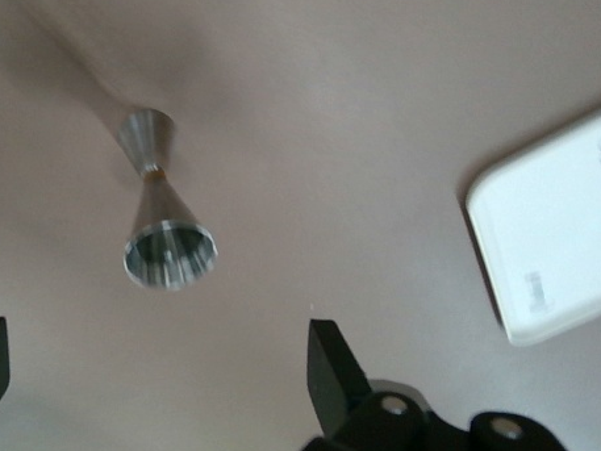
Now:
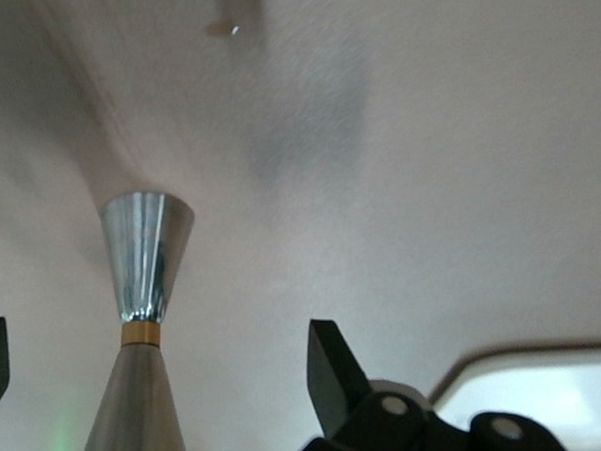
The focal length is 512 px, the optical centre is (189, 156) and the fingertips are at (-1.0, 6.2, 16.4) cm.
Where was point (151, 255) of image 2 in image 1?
[150, 140]
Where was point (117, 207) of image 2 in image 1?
[122, 127]
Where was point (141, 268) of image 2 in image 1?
[144, 147]
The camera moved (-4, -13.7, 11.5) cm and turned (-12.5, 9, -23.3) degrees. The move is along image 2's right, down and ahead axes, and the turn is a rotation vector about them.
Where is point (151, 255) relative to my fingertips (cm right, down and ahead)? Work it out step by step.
Same point in image 1: (150, 140)
Lens distortion: small
Corrected for the turn = (150, 140) rotated by (12.5, -9, 23.3) degrees = (100, -5)
Shift in y = -5 - 255 = -260 px
Pixels from centre = -5 - 156 = -161 px
Depth = (focal length * move down - pixels from centre * move ahead) / shift = (512 * (-13.7) - (-161) * 11.5) / (-260) = (-7014.4 - (-1851.5)) / (-260) = -5162.9 / (-260) = 19.9 cm
Right of the camera = (x - centre x) * depth / focal length = (151 - 189) * 19.9 / 512 = -1.5 cm
Down from the camera = (y - centre y) * depth / focal length = (255 - 156) * 19.9 / 512 = 3.8 cm
From the fingertips = (right, down, depth) - fingertips = (-1.5, 3.8, 19.9) - (-1.0, 6.2, 16.4) = (-0.5, -2.4, 3.5) cm
Between the fingers? no
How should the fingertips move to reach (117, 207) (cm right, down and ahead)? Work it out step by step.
Same point in image 1: (122, 127)
Lens distortion: small
Corrected for the turn = (122, 127) rotated by (12.5, -9, 23.3) degrees = (77, -32)
Shift in y = -32 - 207 = -239 px
Pixels from centre = -32 - 156 = -188 px
Depth = (focal length * move down - pixels from centre * move ahead) / shift = (512 * (-13.7) - (-188) * 11.5) / (-239) = (-7014.4 - (-2162)) / (-239) = -4852.4 / (-239) = 20.3 cm
Right of the camera = (x - centre x) * depth / focal length = (117 - 189) * 20.3 / 512 = -2.9 cm
Down from the camera = (y - centre y) * depth / focal length = (207 - 156) * 20.3 / 512 = 2.0 cm
From the fingertips = (right, down, depth) - fingertips = (-2.9, 2.0, 20.3) - (-1.0, 6.2, 16.4) = (-1.9, -4.2, 3.9) cm
Between the fingers? no
